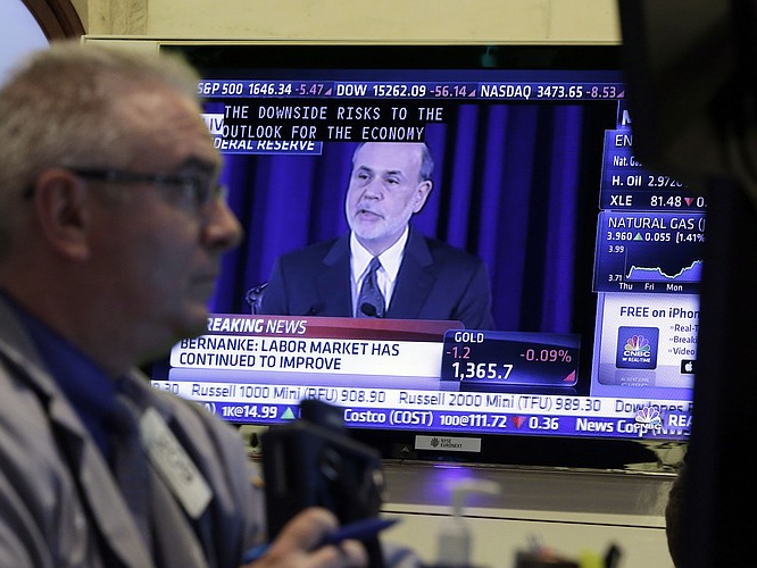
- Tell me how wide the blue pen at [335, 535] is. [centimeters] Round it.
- 1 cm
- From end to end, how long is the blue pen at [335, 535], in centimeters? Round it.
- 13 cm
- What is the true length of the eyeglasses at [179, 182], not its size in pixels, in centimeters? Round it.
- 15 cm
